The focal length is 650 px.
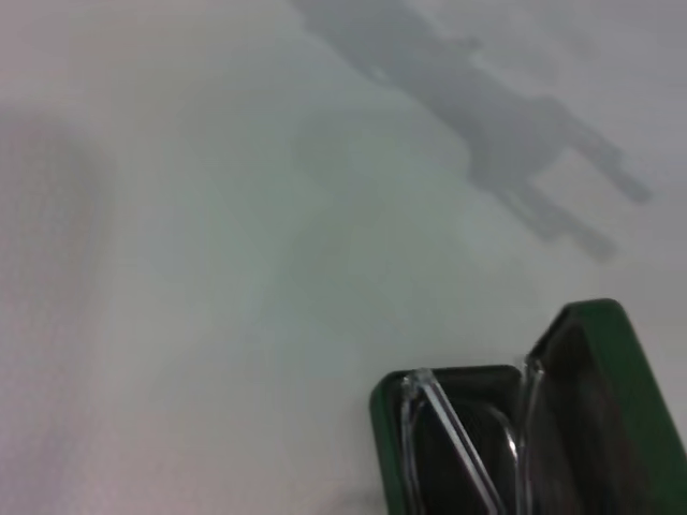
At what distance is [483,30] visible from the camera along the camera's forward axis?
0.404 meters

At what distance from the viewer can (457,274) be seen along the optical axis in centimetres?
29.6

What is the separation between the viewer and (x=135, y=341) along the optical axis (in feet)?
0.774

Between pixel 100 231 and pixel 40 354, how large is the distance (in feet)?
0.180

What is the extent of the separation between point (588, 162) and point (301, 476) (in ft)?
0.798

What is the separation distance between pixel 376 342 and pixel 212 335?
0.215ft

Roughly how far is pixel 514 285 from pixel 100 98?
20.5 centimetres

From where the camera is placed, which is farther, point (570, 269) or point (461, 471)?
point (570, 269)

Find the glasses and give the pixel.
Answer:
(452, 441)

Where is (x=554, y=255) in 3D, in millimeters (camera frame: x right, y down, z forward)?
(100, -2, 320)

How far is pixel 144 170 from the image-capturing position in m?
0.277

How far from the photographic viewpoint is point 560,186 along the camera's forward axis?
0.349 metres

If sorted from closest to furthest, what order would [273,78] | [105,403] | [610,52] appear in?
[105,403], [273,78], [610,52]

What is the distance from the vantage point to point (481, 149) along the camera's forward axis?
0.347m

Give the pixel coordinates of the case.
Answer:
(601, 354)

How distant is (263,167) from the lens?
29.6 centimetres

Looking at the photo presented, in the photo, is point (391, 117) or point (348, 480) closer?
point (348, 480)

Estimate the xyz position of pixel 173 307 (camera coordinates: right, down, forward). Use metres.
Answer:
(-0.067, 0.018, 0.247)

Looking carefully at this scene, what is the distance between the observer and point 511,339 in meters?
0.284
